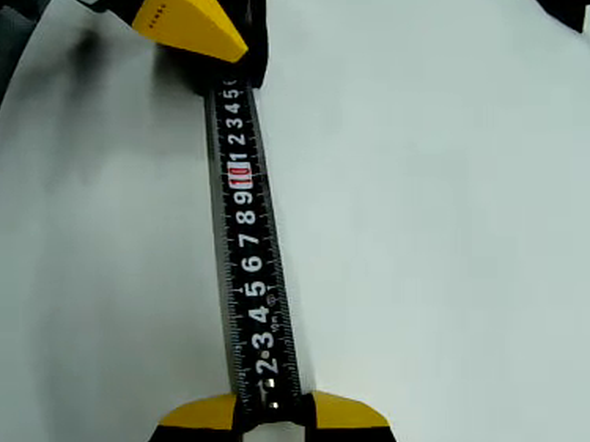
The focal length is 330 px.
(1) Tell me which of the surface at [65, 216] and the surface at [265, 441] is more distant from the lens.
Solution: surface at [65, 216]
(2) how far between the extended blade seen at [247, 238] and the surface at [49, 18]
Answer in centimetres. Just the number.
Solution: 29.4
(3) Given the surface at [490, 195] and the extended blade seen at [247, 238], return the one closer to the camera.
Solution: extended blade seen at [247, 238]
